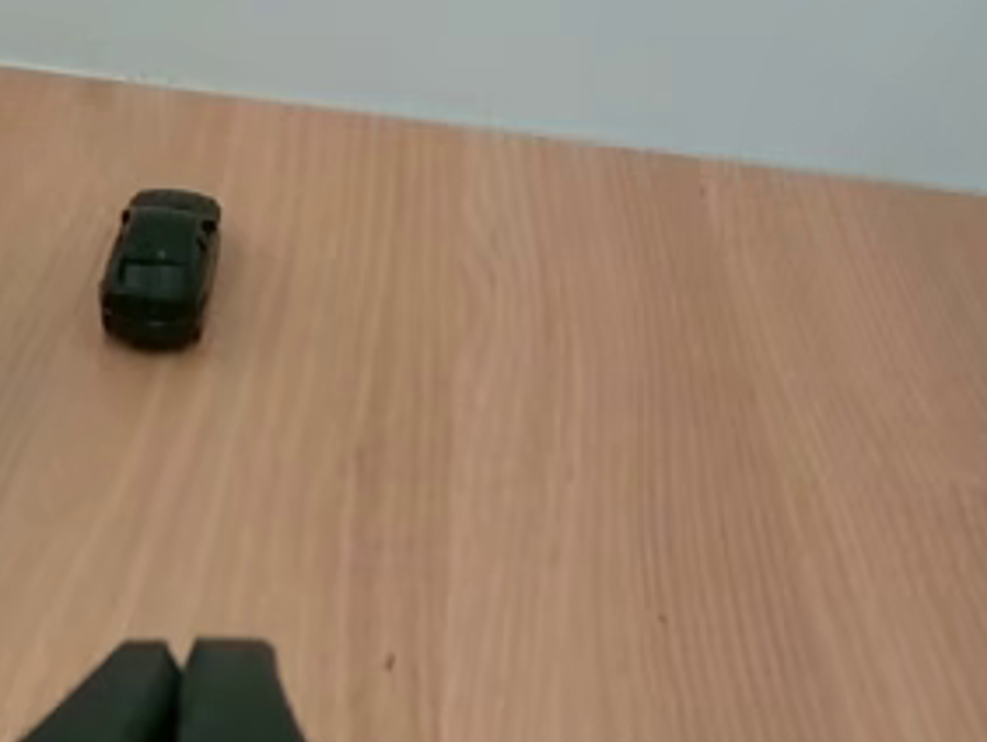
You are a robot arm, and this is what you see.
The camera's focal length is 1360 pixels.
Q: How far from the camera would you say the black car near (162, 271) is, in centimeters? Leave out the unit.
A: 35.6
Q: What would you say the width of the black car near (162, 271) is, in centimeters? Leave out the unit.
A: 2.8
